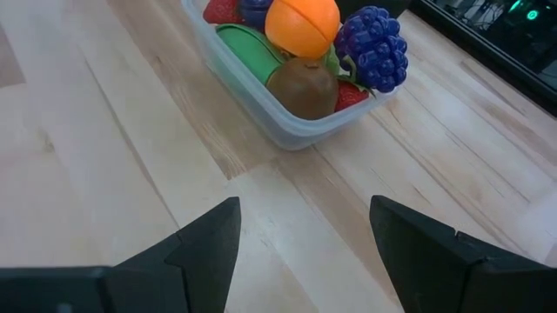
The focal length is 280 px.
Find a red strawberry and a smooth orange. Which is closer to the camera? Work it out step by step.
Red strawberry: pixel (227, 16), depth ~ 23.6 cm
Smooth orange: pixel (302, 21), depth ~ 18.6 cm
Depths: 18.6 < 23.6
Answer: smooth orange
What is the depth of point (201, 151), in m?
0.213
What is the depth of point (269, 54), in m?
0.213
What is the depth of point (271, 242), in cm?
18.5
